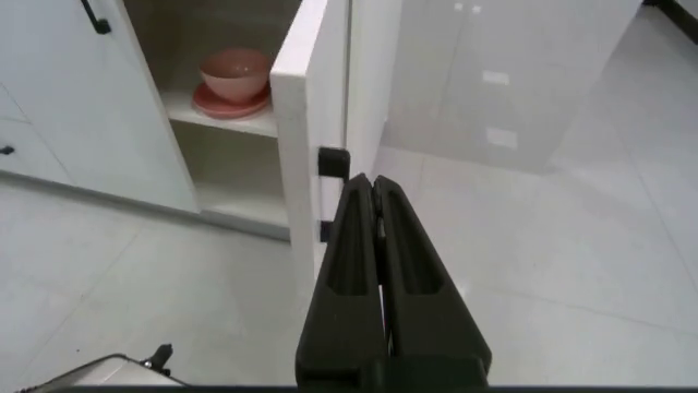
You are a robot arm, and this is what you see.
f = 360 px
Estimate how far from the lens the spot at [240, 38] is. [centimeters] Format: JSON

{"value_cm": 92.9}

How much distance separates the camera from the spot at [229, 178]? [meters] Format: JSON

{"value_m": 0.981}

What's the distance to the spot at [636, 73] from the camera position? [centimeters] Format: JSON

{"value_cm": 151.8}

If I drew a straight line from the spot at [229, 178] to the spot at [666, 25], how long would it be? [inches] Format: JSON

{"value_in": 88.3}

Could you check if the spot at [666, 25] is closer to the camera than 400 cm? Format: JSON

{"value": true}

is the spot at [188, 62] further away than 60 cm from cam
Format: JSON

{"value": true}

